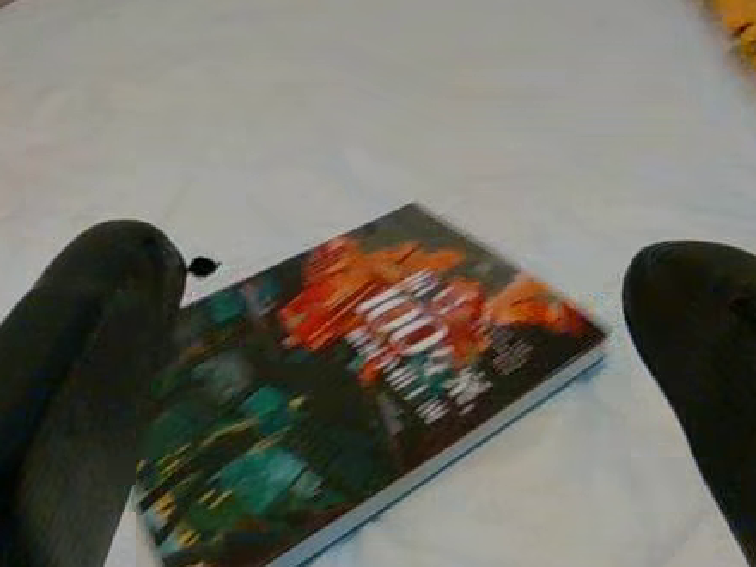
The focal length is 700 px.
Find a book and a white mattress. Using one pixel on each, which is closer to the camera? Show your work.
Book: pixel (330, 380), depth ≈ 29.9 cm
White mattress: pixel (231, 88), depth ≈ 58.1 cm
Compare the depths: 29.9 < 58.1
Closer to the camera: book
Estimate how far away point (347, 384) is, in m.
0.296
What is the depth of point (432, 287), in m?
0.344
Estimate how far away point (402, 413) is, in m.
0.282
